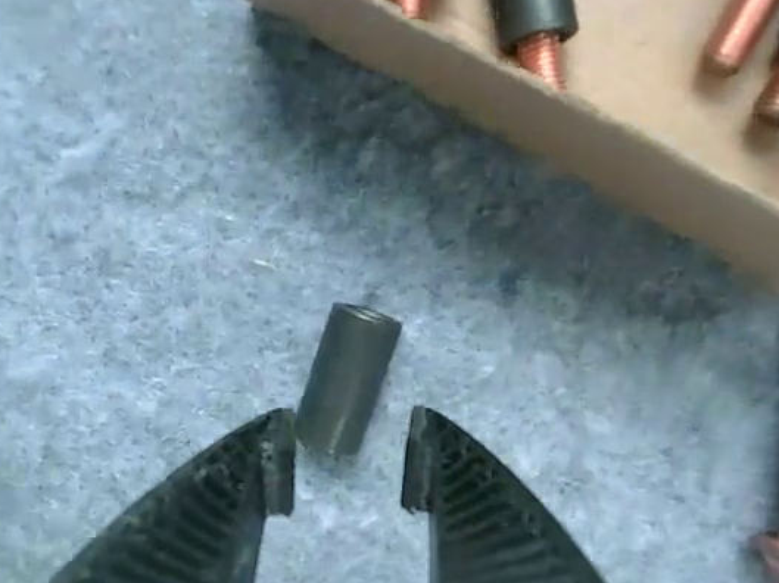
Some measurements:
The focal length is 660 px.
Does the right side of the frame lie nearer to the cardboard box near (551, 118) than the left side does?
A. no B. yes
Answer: B.
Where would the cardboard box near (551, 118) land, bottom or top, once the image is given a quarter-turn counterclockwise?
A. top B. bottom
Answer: A.
